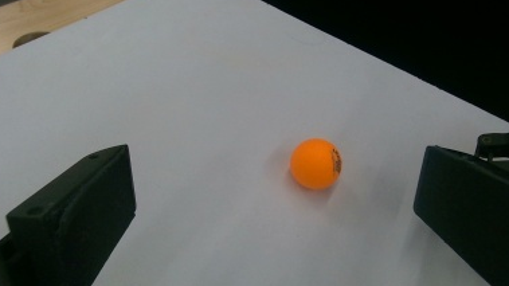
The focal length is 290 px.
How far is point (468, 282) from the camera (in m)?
0.218
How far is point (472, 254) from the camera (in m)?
0.075
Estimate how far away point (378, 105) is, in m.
0.318
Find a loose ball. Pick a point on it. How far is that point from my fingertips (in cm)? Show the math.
Where the fingertips would meet: at (269, 156), depth ≈ 11.2 cm
Loose ball: at (317, 164), depth ≈ 21.6 cm
Forward = object depth − fingertip depth = 21.6 − 11.2 = 10.4 cm
Right of the fingertips ≈ 4.5 cm
Down from the fingertips ≈ 0.7 cm
Distance = √(forward² + right² + down²) = √(10.4² + 4.5² + 0.7²) = 11.4 cm
